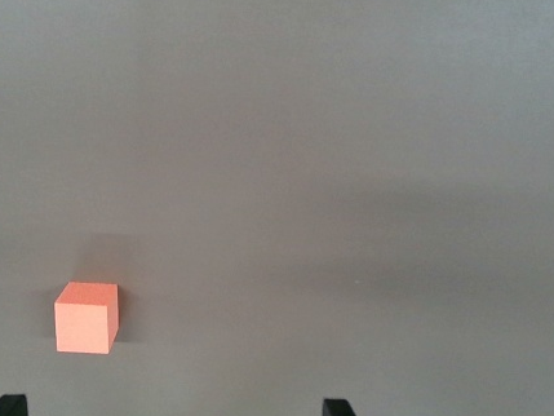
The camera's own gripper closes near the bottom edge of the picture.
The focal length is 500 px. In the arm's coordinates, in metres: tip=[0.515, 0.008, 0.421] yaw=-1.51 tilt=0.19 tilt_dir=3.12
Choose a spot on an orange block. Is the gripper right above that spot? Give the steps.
Orange block: at (85, 318)
Spot straight below the gripper: (204, 166)
Error right in the picture ≈ -0.137 m
Error up in the picture ≈ -0.164 m
Picture right, in the arm's axes = (cos(yaw), sin(yaw)) = (cos(-1.51), sin(-1.51)) = (0.061, -0.998)
Picture up, in the arm's axes = (-sin(yaw), cos(yaw)) = (0.998, 0.061)
Move = error right · picture right + error up · picture up = -0.137 · (0.061, -0.998) + (-0.164) · (0.998, 0.061) = (-0.172, 0.127) m
New position = tip + move = (0.515, 0.008) + (-0.172, 0.127) = (0.343, 0.135) m
Distance to move = √((-0.172)² + 0.127²) = 0.214 m
Lined up (within 0.02 m)? 0.214 ≥ 0.02, so no
